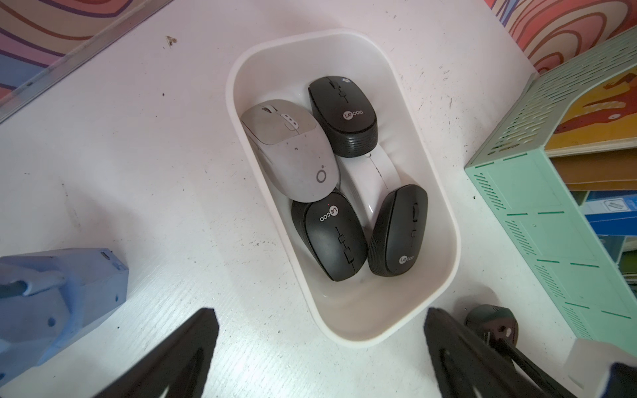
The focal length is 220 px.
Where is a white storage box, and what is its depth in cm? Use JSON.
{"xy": [328, 53], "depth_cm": 22.4}
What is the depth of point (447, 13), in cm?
35.3
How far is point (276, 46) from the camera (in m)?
0.188
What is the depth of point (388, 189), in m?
0.237
